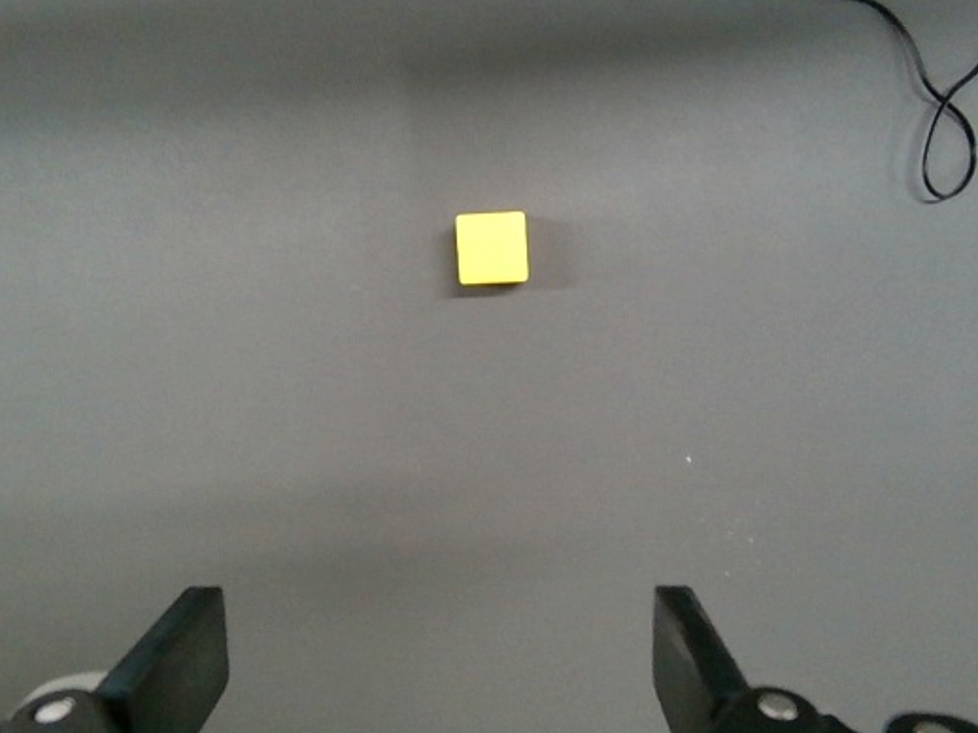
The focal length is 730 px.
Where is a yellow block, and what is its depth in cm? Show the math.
Position in the image: (493, 246)
Endpoints: (491, 212), (491, 288)
Size in the image = 288 - 212 = 76 px
Physical size: about 5.4 cm
Distance = focal length * physical size / size in the image = 730 * 5.4 / 76 = 51.9 cm
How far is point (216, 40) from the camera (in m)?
0.57
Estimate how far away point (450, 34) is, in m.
0.56
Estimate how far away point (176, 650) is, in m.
0.13
